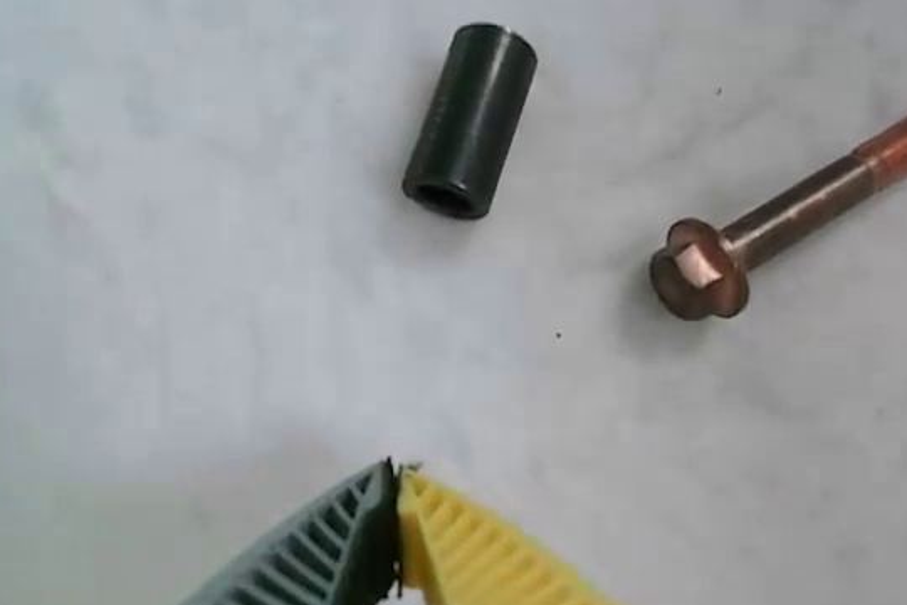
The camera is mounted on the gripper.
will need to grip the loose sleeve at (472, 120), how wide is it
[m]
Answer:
Roughly 0.017 m
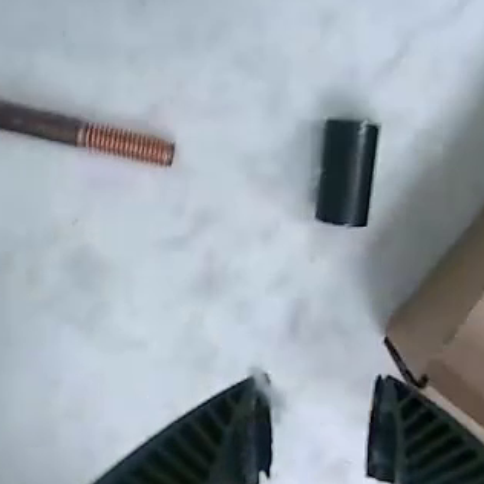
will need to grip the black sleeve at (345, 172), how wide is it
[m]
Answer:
Roughly 0.017 m
